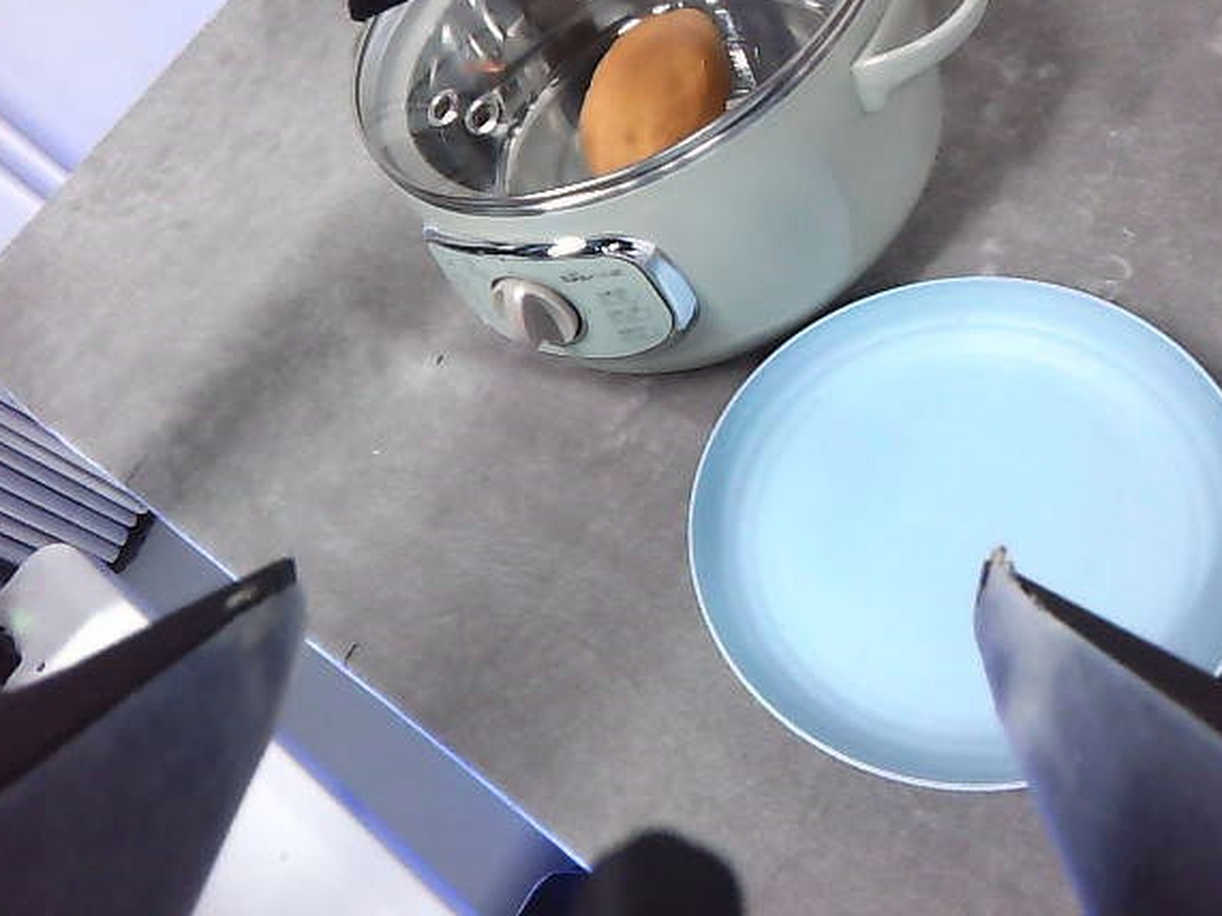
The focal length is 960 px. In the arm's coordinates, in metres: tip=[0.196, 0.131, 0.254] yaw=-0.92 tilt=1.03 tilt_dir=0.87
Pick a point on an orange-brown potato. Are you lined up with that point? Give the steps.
Orange-brown potato: pixel (662, 82)
Where the gripper would land if it went straight down: (884, 884)
Offset right in the picture ≈ -0.037 m
Offset up in the picture ≈ 0.293 m
Picture right, in the arm's axes = (cos(yaw), sin(yaw)) = (cos(-0.92), sin(-0.92)) = (0.606, -0.796)
Picture up, in the arm's axes = (-sin(yaw), cos(yaw)) = (0.796, 0.606)
Move = offset right · picture right + offset up · picture up = -0.037 · (0.606, -0.796) + 0.293 · (0.796, 0.606) = (0.211, 0.207) m
Target = tip + move = (0.196, 0.131) + (0.211, 0.207) = (0.407, 0.338) m
Distance to move = √(0.211² + 0.207²) = 0.296 m
Lined up (within 0.02 m)? 0.296 ≥ 0.02, so no
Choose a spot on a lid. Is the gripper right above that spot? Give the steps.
Lid: pixel (471, 75)
Where the gripper would land if it went straight down: (884, 884)
Offset right in the picture ≈ -0.132 m
Offset up in the picture ≈ 0.337 m
Picture right, in the arm's axes = (cos(yaw), sin(yaw)) = (cos(-0.92), sin(-0.92)) = (0.606, -0.796)
Picture up, in the arm's axes = (-sin(yaw), cos(yaw)) = (0.796, 0.606)
Move = offset right · picture right + offset up · picture up = -0.132 · (0.606, -0.796) + 0.337 · (0.796, 0.606) = (0.188, 0.309) m
Target = tip + move = (0.196, 0.131) + (0.188, 0.309) = (0.384, 0.440) m
Distance to move = √(0.188² + 0.309²) = 0.362 m
Lined up (within 0.02 m)? 0.362 ≥ 0.02, so no
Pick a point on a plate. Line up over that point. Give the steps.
Plate: pixel (942, 422)
Where the gripper would land if it went straight down: (884, 884)
Offset right in the picture ≈ 0.049 m
Offset up in the picture ≈ 0.164 m
Picture right, in the arm's axes = (cos(yaw), sin(yaw)) = (cos(-0.92), sin(-0.92)) = (0.606, -0.796)
Picture up, in the arm's axes = (-sin(yaw), cos(yaw)) = (0.796, 0.606)
Move = offset right · picture right + offset up · picture up = 0.049 · (0.606, -0.796) + 0.164 · (0.796, 0.606) = (0.160, 0.060) m
Target = tip + move = (0.196, 0.131) + (0.160, 0.060) = (0.356, 0.191) m
Distance to move = √(0.160² + 0.060²) = 0.171 m
Lined up before the move (within 0.02 m)? 0.171 ≥ 0.02, so no
